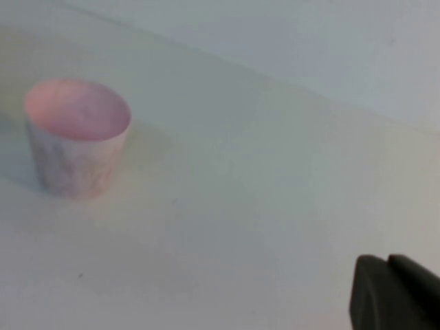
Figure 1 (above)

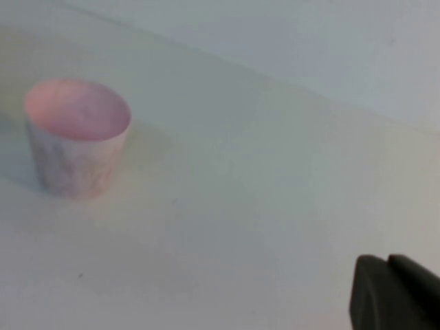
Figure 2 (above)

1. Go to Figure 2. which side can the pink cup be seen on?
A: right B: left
B
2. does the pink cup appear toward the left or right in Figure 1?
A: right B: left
B
